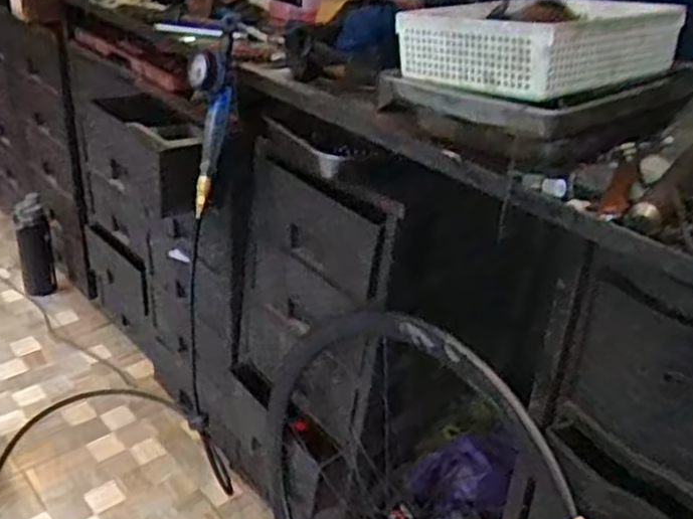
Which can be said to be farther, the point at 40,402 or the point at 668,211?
the point at 40,402

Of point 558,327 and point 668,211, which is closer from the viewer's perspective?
point 668,211

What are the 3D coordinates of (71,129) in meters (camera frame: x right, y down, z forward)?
(-0.700, -0.332, 1.873)

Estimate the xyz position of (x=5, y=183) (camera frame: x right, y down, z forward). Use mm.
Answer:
(-1099, -245, 2372)

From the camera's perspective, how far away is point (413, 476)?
1230 mm

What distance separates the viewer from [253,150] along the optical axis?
125.2 cm

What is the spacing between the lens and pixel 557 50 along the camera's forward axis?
81.2cm

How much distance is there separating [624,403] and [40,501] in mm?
1178

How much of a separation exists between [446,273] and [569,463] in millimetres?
300

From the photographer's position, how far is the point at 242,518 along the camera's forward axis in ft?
4.793

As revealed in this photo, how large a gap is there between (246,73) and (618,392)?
77.6 cm

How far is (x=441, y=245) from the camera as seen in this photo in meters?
1.004

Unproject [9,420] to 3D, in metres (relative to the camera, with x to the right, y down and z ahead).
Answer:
(-0.765, 0.366, 1.675)

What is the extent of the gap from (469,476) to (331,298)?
1.183 feet

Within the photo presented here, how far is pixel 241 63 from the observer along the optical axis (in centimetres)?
124.1

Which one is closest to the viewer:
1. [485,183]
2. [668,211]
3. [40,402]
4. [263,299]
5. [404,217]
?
[668,211]

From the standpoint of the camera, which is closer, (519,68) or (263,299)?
(519,68)

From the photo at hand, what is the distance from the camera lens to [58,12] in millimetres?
1719

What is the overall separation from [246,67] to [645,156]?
2.154ft

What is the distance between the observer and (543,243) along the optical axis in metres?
0.847

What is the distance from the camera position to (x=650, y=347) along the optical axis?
0.766 meters

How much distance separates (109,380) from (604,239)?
4.551 feet

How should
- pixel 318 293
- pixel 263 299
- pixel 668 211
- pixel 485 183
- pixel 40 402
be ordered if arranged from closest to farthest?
pixel 668 211, pixel 485 183, pixel 318 293, pixel 263 299, pixel 40 402
